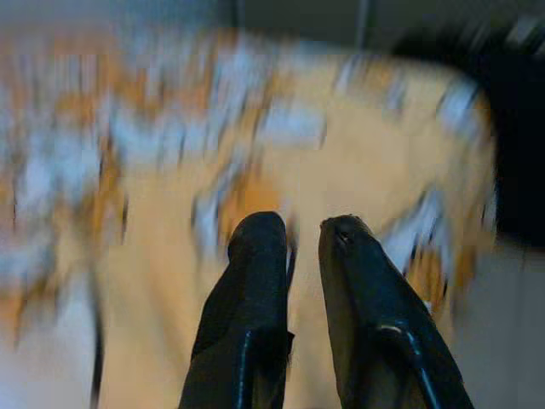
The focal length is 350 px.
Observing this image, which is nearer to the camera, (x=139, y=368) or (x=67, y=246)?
(x=139, y=368)

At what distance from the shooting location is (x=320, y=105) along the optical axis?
0.578 metres

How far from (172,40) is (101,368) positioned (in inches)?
32.50

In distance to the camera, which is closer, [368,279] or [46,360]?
[368,279]

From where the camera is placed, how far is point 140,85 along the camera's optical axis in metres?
0.636

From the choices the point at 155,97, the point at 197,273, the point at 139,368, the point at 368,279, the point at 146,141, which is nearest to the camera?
the point at 368,279

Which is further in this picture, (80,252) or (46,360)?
(80,252)

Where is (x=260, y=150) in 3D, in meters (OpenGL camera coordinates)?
(-0.021, 0.072, -0.456)

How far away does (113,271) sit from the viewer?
12.69 inches

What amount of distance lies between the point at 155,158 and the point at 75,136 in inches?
5.51

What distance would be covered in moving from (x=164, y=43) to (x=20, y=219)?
26.03 inches

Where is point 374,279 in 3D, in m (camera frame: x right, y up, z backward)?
(0.019, -0.015, -0.069)

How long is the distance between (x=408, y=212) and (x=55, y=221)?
1.276 ft

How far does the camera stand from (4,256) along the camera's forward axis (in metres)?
0.336

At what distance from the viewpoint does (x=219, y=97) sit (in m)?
0.585

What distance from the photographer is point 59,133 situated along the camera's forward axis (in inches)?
19.41

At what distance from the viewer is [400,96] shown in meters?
0.626

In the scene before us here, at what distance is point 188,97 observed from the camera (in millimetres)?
589

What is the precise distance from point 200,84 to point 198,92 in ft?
0.139

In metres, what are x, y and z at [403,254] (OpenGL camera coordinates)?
(0.137, -0.053, -0.373)

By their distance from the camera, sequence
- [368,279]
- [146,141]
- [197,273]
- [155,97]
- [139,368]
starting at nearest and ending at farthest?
[368,279]
[139,368]
[197,273]
[146,141]
[155,97]

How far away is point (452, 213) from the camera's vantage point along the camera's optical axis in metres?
0.473

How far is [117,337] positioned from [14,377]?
0.071 metres
